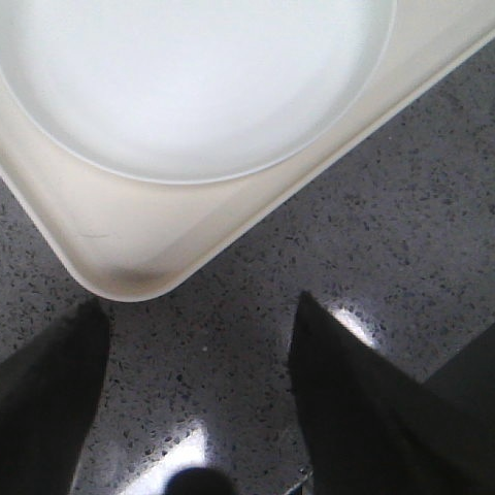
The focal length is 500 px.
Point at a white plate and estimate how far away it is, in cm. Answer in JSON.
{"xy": [172, 92], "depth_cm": 24.2}
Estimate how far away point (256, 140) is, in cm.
23.2
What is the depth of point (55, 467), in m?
0.10
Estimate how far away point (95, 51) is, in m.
0.25
